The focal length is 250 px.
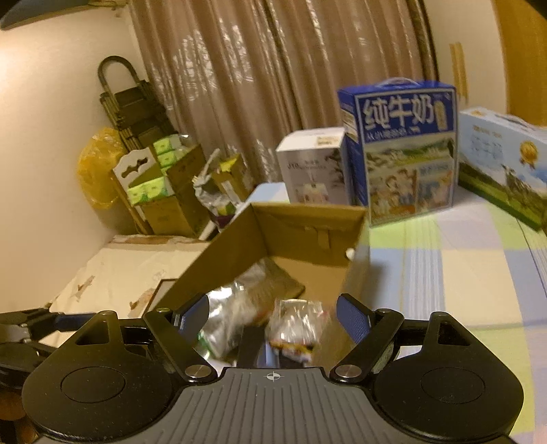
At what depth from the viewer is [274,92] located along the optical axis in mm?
1365

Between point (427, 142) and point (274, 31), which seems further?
point (274, 31)

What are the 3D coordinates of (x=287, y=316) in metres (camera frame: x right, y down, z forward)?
(0.017, 0.098, 0.303)

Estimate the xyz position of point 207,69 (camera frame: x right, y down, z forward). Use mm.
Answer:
(-436, -1081, 1360)

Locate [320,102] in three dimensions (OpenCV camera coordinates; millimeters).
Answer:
(273, -787, 1347)

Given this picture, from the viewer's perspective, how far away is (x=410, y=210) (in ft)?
1.599

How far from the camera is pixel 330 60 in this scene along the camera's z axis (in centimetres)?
113.5

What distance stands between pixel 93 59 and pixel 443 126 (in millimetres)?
1999

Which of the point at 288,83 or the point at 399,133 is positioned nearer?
the point at 399,133

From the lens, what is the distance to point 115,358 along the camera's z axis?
0.054 meters

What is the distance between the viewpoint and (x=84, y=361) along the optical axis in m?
0.049

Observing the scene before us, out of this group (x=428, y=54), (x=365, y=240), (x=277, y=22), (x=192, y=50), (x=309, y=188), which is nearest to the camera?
(x=365, y=240)

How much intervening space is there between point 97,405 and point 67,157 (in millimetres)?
1711

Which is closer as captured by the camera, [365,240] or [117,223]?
[365,240]

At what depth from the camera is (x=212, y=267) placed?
386 millimetres

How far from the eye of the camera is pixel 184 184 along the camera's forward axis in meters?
1.188

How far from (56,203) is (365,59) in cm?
193.8

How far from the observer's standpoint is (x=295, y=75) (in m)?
1.227

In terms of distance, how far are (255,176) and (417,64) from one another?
130.3 cm

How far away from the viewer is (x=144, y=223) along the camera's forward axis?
4.381 feet

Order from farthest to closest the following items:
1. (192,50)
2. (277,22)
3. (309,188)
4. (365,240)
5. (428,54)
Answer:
(192,50)
(277,22)
(428,54)
(309,188)
(365,240)

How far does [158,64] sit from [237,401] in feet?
6.930

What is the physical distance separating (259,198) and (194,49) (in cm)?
133.2
